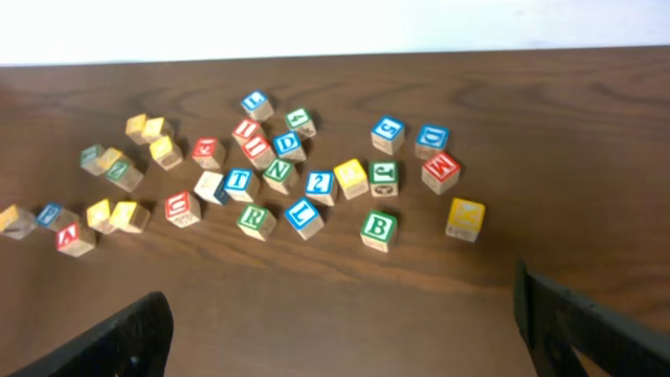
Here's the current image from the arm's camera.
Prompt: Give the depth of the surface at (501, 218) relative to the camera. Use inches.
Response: Around 14.3in

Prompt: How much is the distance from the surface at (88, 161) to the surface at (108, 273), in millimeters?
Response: Around 178mm

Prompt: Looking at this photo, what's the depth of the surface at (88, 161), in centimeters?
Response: Around 49.3cm

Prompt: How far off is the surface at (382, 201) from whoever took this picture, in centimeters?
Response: Around 40.0cm

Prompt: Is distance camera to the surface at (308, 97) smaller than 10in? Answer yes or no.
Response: No

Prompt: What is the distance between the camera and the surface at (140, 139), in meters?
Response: Around 0.522m

